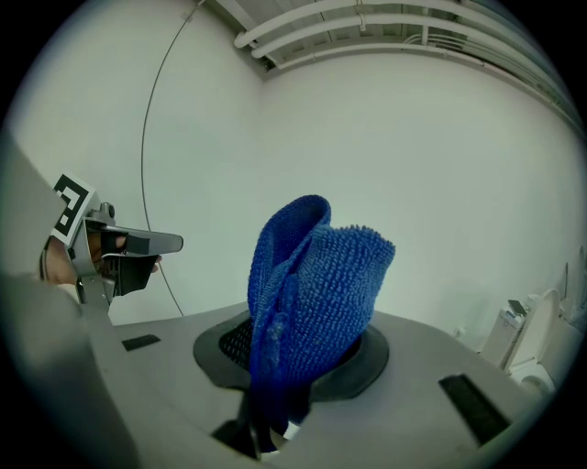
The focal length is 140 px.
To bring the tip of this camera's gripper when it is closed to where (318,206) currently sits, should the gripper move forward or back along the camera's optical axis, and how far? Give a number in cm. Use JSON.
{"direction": "back", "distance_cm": 2.3}

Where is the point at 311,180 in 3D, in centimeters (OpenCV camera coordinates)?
(11.1, -33.2, 86.3)

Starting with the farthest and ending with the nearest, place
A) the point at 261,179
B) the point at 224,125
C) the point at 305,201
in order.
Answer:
the point at 261,179, the point at 224,125, the point at 305,201

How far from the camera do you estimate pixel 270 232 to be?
8.4cm

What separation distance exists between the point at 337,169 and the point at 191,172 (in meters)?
0.820

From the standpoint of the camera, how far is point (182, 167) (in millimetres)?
527

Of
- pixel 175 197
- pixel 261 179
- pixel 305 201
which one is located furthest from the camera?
pixel 261 179

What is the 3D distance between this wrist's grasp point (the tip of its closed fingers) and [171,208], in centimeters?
69.2

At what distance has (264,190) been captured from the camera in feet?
3.306

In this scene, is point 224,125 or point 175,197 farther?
point 224,125

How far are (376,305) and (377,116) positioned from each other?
47.44 inches

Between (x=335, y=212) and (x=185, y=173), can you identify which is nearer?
(x=185, y=173)

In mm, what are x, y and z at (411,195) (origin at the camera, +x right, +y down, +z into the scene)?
(656, -205, 629)

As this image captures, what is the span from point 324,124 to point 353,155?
320 mm

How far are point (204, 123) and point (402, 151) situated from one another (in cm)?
115.5

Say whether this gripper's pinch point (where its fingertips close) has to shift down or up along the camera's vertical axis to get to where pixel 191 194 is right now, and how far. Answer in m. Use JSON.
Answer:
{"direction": "up", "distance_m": 0.239}

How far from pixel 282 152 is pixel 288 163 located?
10.7cm

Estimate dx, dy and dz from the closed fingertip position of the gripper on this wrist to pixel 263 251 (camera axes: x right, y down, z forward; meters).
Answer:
(-0.011, -0.041, -0.025)

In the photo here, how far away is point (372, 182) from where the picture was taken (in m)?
0.714

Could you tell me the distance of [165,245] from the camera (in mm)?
161

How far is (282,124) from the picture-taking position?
918mm

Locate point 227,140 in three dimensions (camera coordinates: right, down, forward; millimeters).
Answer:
(-431, -587, 743)

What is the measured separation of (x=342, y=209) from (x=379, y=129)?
572 millimetres

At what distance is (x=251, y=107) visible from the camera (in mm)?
906

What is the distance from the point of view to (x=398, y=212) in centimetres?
66.6

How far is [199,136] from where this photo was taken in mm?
576

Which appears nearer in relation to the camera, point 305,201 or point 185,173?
point 305,201
